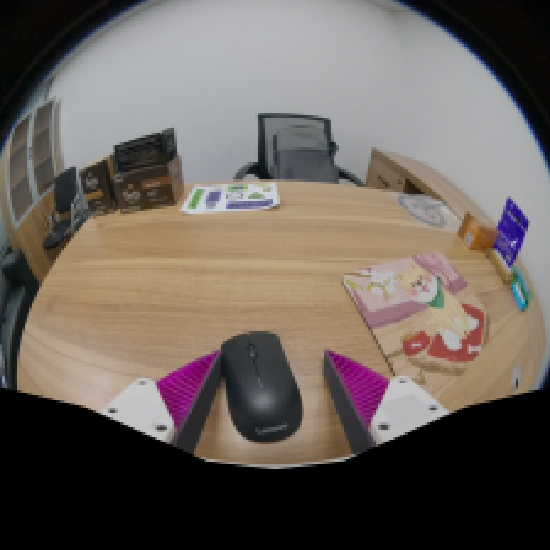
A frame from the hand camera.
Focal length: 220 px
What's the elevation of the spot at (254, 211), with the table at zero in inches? Its height is 0.0 inches.
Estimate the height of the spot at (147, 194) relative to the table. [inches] It's 1.5 inches up.
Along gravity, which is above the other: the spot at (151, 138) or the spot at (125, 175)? It's the spot at (151, 138).
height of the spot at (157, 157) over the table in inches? It's 4.5 inches up.
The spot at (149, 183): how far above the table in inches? It's 2.4 inches up.
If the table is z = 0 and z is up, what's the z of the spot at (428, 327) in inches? It's 0.0 inches up.
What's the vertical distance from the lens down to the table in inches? The camera is at 7.9 inches.
